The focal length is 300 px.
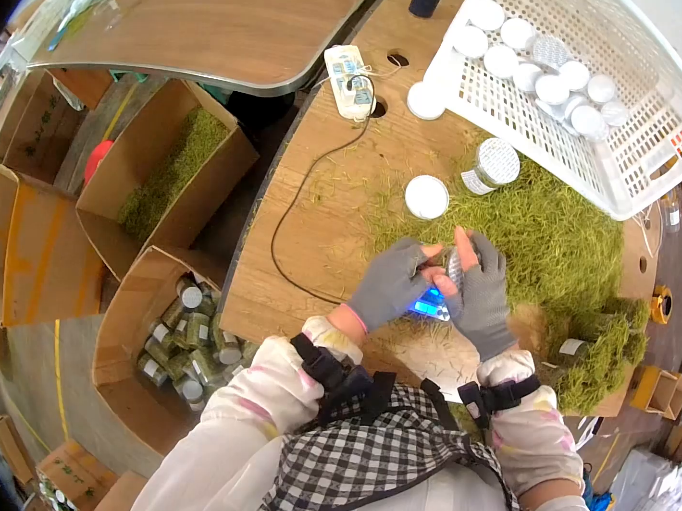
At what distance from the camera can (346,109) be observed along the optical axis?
0.521m

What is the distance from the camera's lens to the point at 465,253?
14.56 inches

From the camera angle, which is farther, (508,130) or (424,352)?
(424,352)

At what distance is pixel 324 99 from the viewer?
1.816 feet

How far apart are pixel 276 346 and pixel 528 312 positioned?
52.9 centimetres

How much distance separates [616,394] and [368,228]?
37.92 inches

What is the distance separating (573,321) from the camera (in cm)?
55.1

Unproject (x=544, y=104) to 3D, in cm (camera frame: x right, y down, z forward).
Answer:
(48.3, -38.2, 53.0)

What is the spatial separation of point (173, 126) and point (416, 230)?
1319mm

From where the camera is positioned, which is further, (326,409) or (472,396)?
(326,409)

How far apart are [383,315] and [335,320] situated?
0.057 m

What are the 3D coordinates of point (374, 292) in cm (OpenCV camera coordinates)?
(4.0, 4.4, 34.9)

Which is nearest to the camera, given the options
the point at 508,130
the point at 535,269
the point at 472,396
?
the point at 472,396

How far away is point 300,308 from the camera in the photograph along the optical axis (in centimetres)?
52.4

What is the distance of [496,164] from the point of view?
1.419ft

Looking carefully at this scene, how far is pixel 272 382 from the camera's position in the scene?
0.302m

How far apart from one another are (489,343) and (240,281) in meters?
0.425

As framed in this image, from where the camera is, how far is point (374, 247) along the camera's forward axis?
0.534 meters

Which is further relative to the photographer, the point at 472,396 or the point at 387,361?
the point at 387,361

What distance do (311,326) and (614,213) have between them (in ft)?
2.147

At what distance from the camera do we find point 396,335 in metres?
0.530

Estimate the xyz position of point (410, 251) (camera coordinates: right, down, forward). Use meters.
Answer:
(0.086, -0.005, 0.356)

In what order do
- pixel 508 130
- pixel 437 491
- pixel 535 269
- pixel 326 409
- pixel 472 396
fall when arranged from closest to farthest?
1. pixel 437 491
2. pixel 472 396
3. pixel 326 409
4. pixel 508 130
5. pixel 535 269
